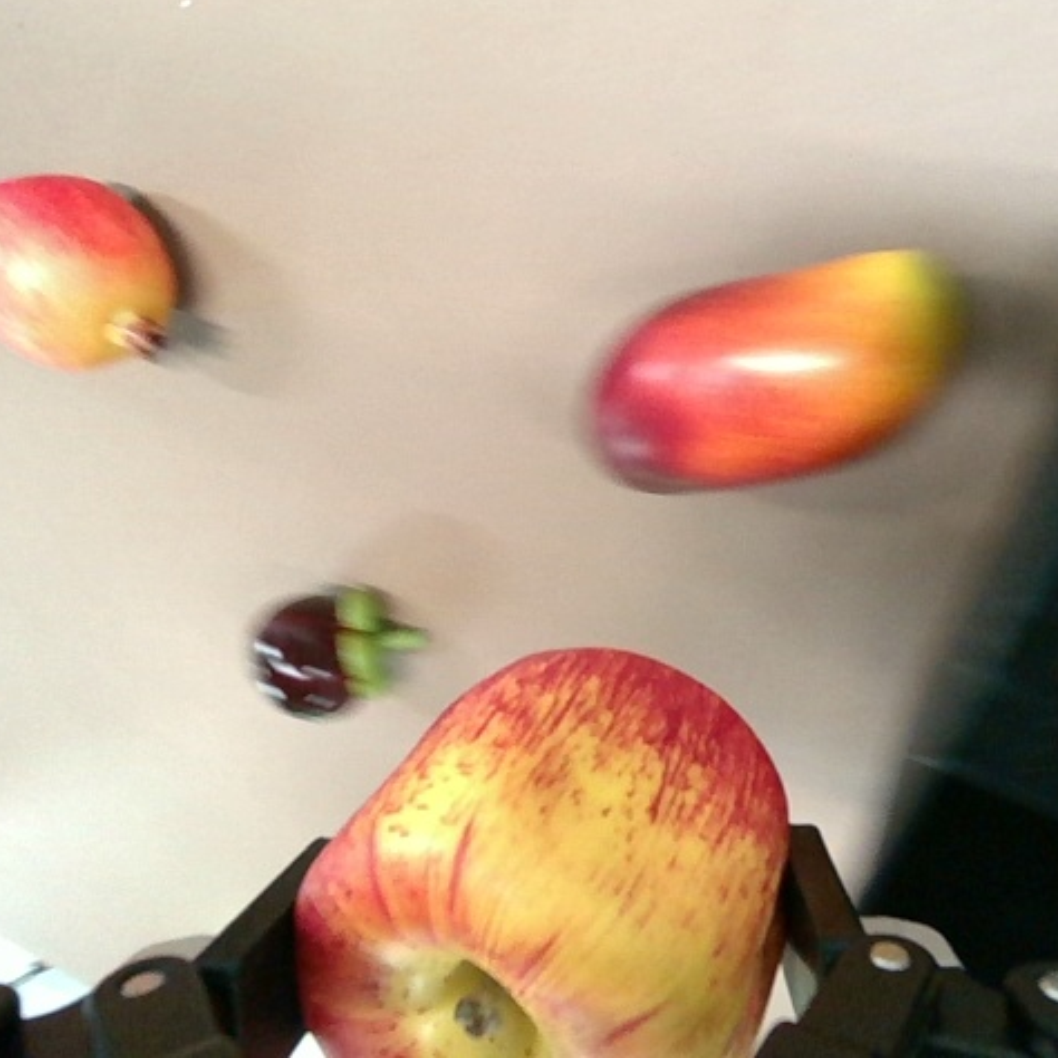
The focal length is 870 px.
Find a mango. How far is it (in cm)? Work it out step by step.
Location: (771, 373)
Opposite edges: (591, 421), (961, 335)
Apparent size = sqrt((961 - 591)^2 + (421 - 335)^2) = 380 px
Physical size ≈ 11.6 cm
Depth = focal length * physical size / apparent size = 870 * 11.6 / 380 = 26.6 cm
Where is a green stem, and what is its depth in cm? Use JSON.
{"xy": [367, 655], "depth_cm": 40.6}
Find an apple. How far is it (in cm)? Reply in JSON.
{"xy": [550, 860], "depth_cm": 10.7}
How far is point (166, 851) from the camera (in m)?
0.631
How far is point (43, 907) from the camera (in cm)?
76.6
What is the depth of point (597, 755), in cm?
11.9
